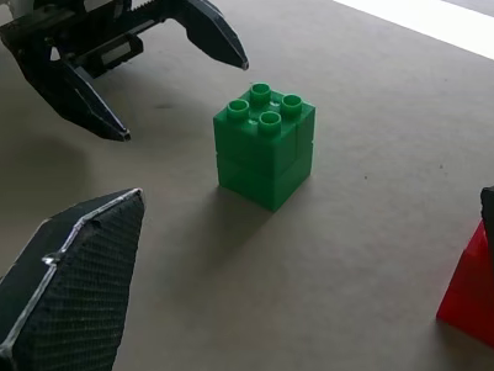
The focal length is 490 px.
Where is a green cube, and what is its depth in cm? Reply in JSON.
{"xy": [263, 128], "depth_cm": 18.8}
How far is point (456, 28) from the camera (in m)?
0.338
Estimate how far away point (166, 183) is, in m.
0.225
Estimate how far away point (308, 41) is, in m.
0.324
